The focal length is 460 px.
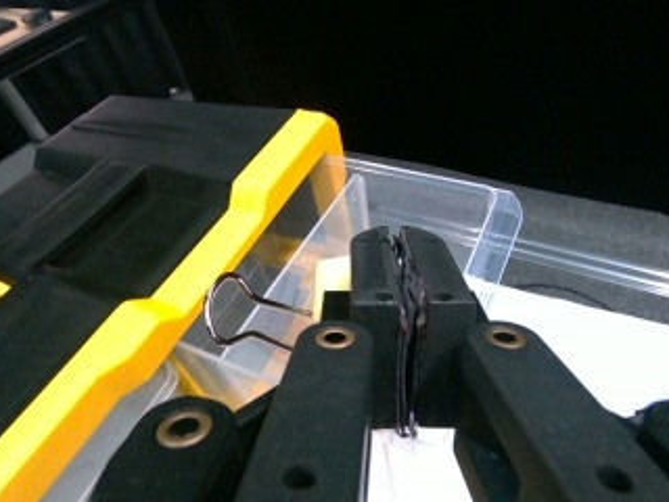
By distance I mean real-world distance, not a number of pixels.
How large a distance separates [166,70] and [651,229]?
6.957ft

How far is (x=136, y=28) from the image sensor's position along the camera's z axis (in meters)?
2.081

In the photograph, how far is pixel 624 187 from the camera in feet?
3.857

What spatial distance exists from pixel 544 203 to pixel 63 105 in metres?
1.867

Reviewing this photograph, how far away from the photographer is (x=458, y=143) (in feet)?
4.247

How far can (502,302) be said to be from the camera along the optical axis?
49.6 centimetres

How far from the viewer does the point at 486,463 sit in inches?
2.73

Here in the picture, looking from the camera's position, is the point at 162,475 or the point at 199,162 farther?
the point at 199,162

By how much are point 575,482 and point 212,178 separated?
17.8cm

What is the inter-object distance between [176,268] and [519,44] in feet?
3.516

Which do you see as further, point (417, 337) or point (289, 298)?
point (289, 298)

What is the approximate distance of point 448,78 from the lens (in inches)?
45.13

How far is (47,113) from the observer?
1.796 metres

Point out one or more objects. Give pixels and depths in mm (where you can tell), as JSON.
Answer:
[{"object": "dark binder clip", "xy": [254, 308]}, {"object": "yellow drawer cabinet", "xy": [264, 197], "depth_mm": 189}, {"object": "clear drawer", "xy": [452, 210]}]

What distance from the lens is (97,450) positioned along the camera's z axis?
0.143 m

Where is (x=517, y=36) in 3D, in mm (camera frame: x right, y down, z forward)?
(409, -479, 995)

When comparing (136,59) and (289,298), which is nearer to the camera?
(289,298)

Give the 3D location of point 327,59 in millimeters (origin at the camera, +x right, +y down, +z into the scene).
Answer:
(-19, -531, 1260)
